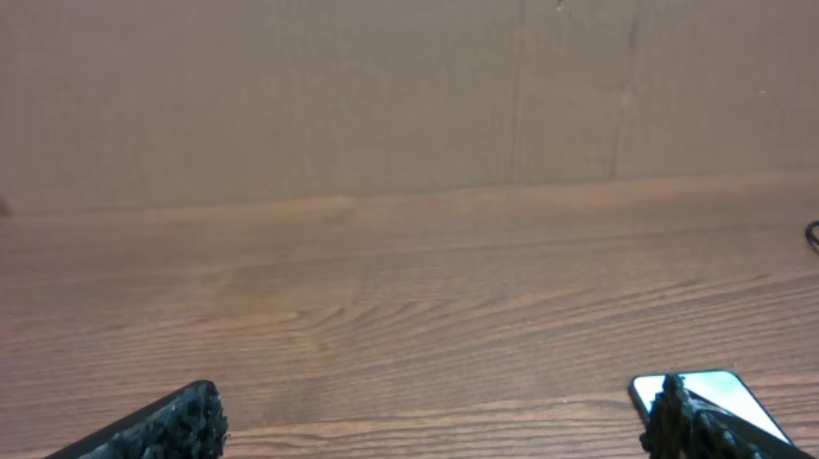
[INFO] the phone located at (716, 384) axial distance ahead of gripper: 0.159 meters
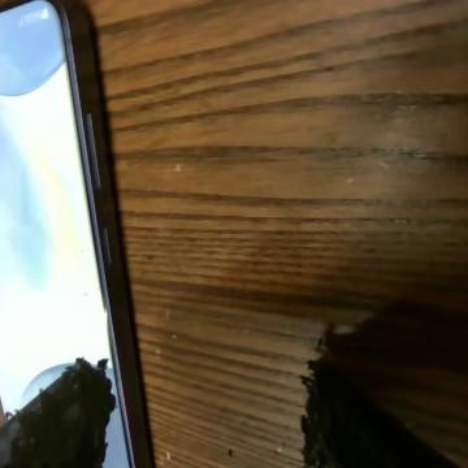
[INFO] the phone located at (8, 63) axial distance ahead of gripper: 0.048 meters
